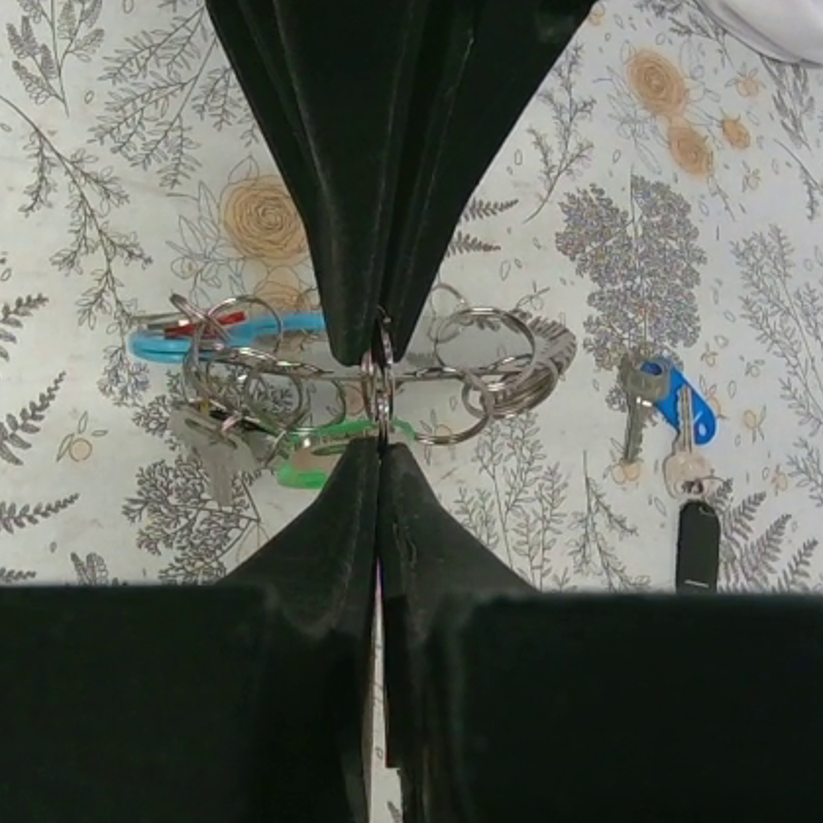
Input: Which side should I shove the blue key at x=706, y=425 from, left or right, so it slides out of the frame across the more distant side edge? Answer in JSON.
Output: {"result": "right"}
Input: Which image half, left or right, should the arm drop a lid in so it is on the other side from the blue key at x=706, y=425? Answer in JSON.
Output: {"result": "left"}
